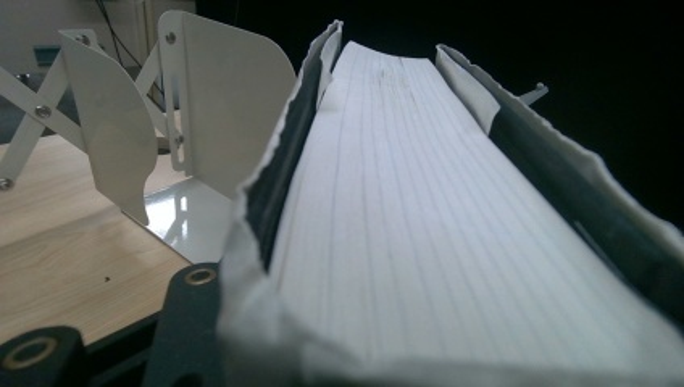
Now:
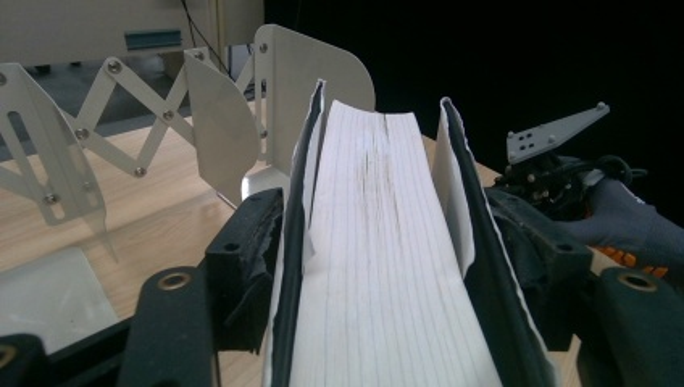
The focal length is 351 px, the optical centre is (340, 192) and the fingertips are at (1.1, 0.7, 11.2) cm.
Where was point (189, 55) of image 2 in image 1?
[68, 37]
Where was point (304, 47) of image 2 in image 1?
[217, 36]
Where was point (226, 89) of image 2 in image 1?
[119, 77]
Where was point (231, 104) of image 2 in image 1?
[128, 97]
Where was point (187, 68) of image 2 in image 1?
[66, 53]
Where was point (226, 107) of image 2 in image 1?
[124, 103]
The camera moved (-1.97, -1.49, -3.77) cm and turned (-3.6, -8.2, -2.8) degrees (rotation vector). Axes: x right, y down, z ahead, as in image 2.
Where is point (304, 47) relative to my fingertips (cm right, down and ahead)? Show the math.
Same point in image 1: (217, 36)
Lens distortion: small
Corrected for the turn = (217, 36) rotated by (3.6, 8.2, 2.8) degrees = (276, 11)
Shift in y = 11 − 47 = -36 px
Pixels from centre = 11 − 192 = -181 px
Depth = (focal length × move down − pixels from centre × move ahead) / shift = (351 × (-1.49) − (-181) × (-3.77)) / (-36) = (-522.99 − 682.37) / (-36) = -1205.36 / (-36) = 33.5 cm
Right of the camera ≈ -3.5 cm
Down from the camera ≈ -14.0 cm
From the fingertips = (right, down, depth) − fingertips = (-3.5, -14.0, 33.5) − (1.1, 0.7, 11.2) = (-4.6, -14.7, 22.3) cm
Between the fingers? no
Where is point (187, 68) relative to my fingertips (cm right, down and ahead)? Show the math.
Same point in image 1: (66, 53)
Lens distortion: small
Corrected for the turn = (66, 53) rotated by (3.6, 8.2, 2.8) degrees = (140, 30)
Shift in x = 140 − 187 = -47 px
Pixels from centre = 140 − 340 = -200 px
Depth = (focal length × move right − pixels from centre × move ahead) / shift = (351 × (-1.97) − (-200) × (-3.77)) / (-47) = (-691.47 − 754) / (-47) = -1445.47 / (-47) = 30.8 cm
Right of the camera ≈ -13.5 cm
Down from the camera ≈ -11.1 cm
From the fingertips = (right, down, depth) − fingertips = (-13.5, -11.1, 30.8) − (1.1, 0.7, 11.2) = (-14.6, -11.8, 19.6) cm
Between the fingers? no
